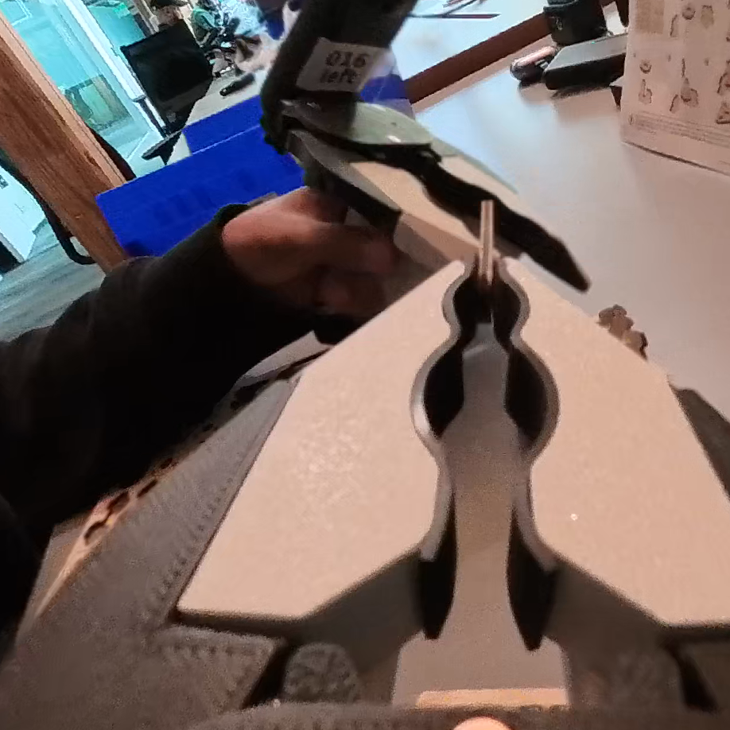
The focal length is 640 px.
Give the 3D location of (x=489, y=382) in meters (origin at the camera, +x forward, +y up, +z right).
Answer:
(0.310, -0.007, 0.066)

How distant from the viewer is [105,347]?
1.281 ft

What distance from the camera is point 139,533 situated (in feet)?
0.264

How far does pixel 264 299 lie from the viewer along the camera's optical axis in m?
0.369

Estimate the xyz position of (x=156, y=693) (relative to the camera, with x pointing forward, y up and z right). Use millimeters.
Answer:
(65, -29, -17)

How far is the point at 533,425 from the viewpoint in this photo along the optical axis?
0.101 m

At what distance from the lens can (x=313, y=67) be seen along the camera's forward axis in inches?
12.06

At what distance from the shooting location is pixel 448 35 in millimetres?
1004

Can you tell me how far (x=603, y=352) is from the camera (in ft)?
0.314

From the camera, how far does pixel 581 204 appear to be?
40.5 centimetres

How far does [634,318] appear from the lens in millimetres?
291

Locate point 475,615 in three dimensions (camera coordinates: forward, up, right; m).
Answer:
(0.219, -0.083, 0.041)
